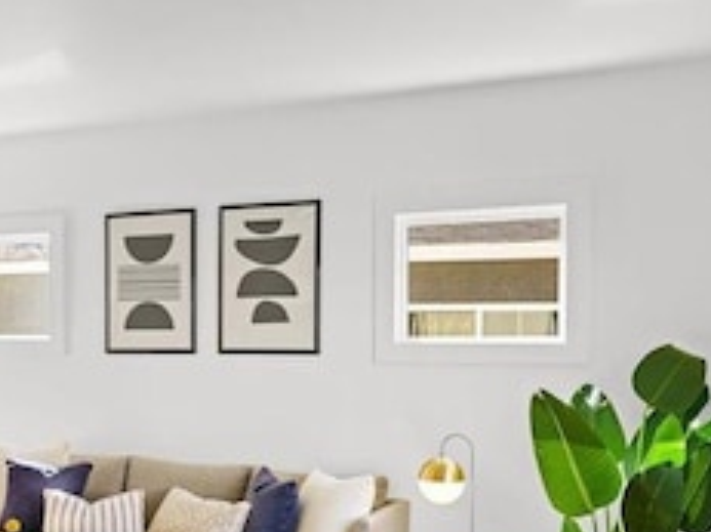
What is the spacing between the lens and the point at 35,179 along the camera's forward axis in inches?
208

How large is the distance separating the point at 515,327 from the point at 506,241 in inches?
15.3

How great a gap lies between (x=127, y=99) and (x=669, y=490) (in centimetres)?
290

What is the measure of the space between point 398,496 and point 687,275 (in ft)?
5.12

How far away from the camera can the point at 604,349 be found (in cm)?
425

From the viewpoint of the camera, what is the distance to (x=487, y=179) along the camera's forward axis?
448cm

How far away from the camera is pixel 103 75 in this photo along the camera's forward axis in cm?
420

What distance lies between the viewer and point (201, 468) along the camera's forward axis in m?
4.53

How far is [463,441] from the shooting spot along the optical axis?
14.4 feet

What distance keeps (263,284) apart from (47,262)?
134 centimetres

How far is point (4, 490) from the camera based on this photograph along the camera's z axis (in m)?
4.49

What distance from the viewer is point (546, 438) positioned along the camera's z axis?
3513mm

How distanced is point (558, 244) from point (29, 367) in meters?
2.87

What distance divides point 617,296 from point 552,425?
3.09ft

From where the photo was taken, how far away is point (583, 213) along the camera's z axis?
433 cm

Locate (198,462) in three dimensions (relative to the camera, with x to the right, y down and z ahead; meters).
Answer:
(-0.79, 0.99, 4.76)

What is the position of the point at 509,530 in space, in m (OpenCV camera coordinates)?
(0.66, 1.16, 4.31)

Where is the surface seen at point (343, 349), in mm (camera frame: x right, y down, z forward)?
(-71, 400, 4634)
